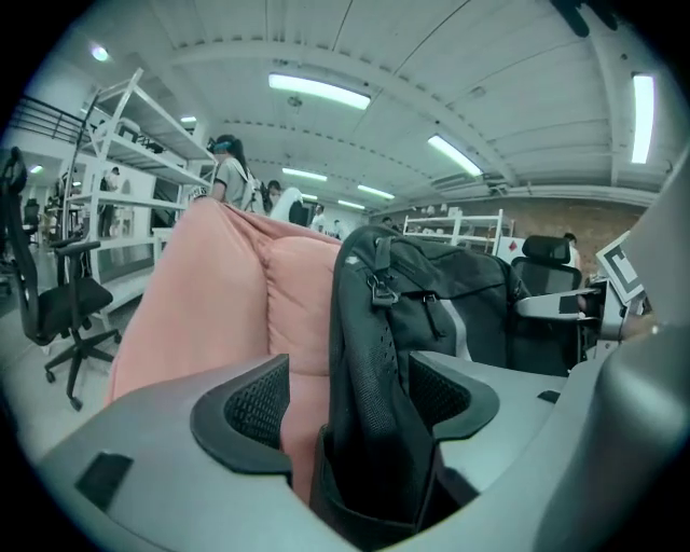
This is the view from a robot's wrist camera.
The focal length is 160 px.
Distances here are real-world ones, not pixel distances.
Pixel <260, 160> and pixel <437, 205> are 5.4 metres apart.
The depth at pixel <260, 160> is 4.0 metres.
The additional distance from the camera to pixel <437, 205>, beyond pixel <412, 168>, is 0.6 metres.
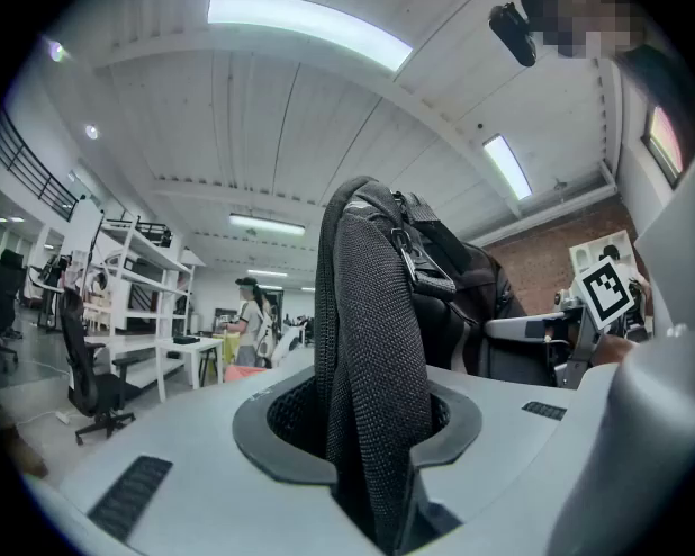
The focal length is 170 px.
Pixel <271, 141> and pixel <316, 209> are 1.3 metres apart.
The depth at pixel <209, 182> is 1.9 metres.
